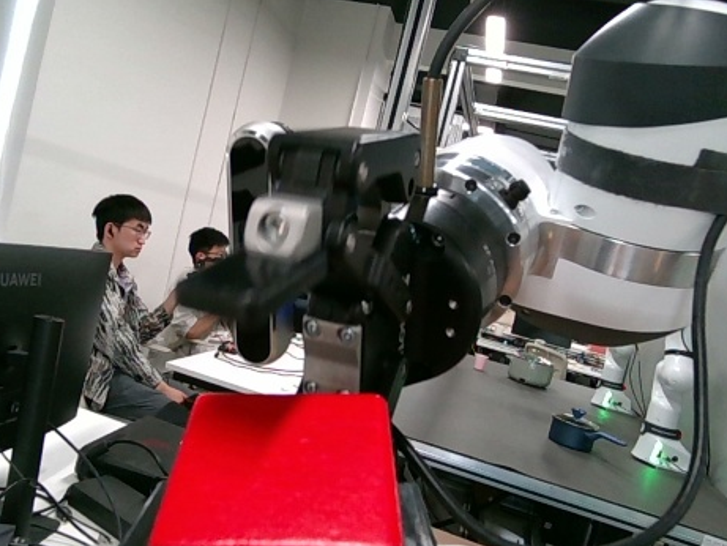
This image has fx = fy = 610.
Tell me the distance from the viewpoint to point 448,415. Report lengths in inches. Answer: 94.1 inches.
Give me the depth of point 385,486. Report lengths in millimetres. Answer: Estimated at 130 millimetres.
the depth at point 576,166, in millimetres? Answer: It's about 290 millimetres away.
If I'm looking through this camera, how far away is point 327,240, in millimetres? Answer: It's 181 millimetres away.
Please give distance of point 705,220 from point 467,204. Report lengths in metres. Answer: Looks like 0.104 metres.
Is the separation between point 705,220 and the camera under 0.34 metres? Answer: Yes.
